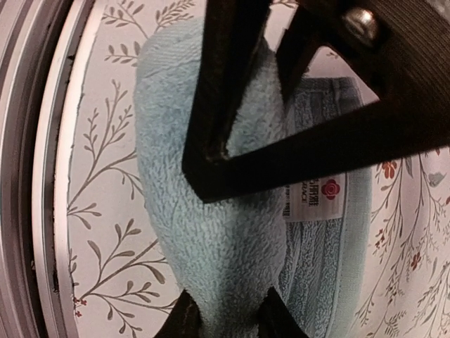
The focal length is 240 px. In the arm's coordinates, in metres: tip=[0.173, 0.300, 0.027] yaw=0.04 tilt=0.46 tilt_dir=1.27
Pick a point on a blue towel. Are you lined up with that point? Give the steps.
Blue towel: pixel (226, 248)
Going straight down, the gripper lands at: (222, 270)
Offset right in the image ~ -0.005 m
Offset up in the image ~ 0.028 m
Image right, in the arm's axes = (cos(yaw), sin(yaw)) = (cos(0.04), sin(0.04)) = (0.999, 0.040)
Image up, in the arm's axes = (-sin(yaw), cos(yaw)) = (-0.040, 0.999)
Move = offset right * image right + offset up * image up = -0.005 * (0.999, 0.040) + 0.028 * (-0.040, 0.999) = (-0.006, 0.028) m
Goal = tip + move = (0.173, 0.300) + (-0.006, 0.028) = (0.167, 0.328) m
Length of the move = sqrt((-0.006)**2 + 0.028**2) = 0.029 m
Lined up (within 0.02 m)? 0.029 >= 0.02, so no
